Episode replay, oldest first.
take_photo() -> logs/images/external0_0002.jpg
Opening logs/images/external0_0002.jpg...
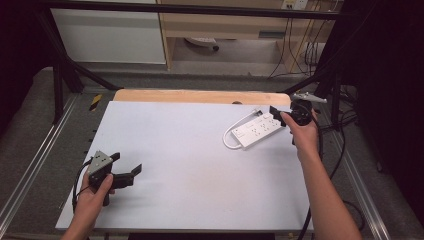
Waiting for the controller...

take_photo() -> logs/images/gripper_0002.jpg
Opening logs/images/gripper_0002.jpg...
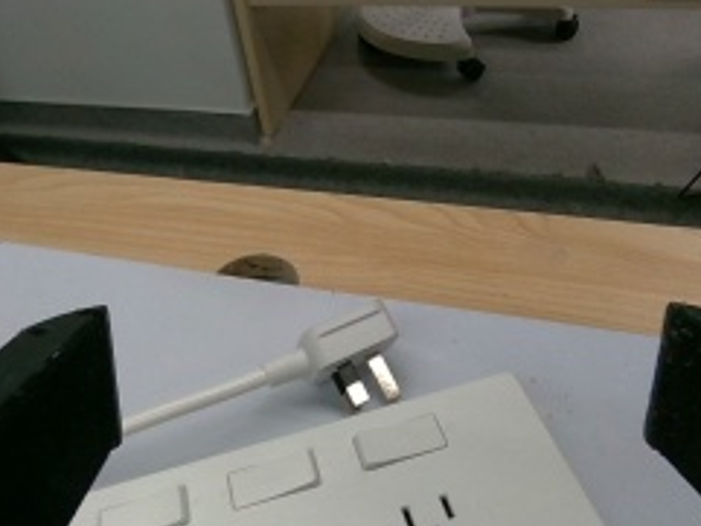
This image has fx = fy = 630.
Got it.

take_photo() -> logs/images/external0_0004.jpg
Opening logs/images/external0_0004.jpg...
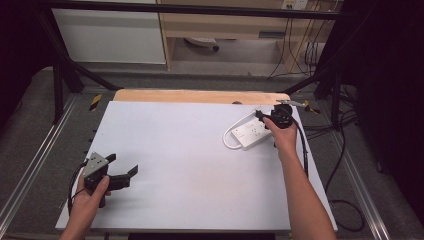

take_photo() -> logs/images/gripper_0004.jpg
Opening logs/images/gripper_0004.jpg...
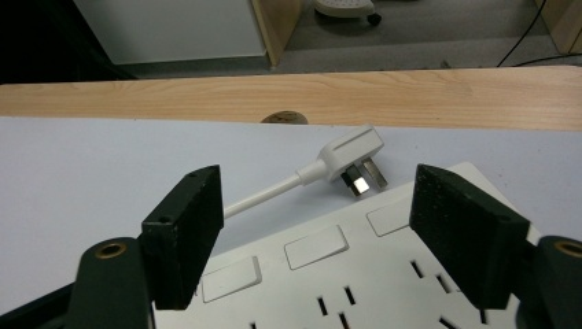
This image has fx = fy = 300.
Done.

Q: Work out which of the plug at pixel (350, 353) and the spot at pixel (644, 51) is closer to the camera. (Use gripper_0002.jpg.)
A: The plug at pixel (350, 353).
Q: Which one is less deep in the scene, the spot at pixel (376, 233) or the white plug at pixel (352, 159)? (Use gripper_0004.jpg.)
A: The spot at pixel (376, 233).
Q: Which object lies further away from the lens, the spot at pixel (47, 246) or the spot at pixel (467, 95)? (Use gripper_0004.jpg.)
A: The spot at pixel (467, 95).
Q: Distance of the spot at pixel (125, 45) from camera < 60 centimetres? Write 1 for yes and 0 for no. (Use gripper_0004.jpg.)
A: 0
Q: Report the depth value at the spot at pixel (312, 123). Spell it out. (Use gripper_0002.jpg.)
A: One hundred sixty-five centimetres.
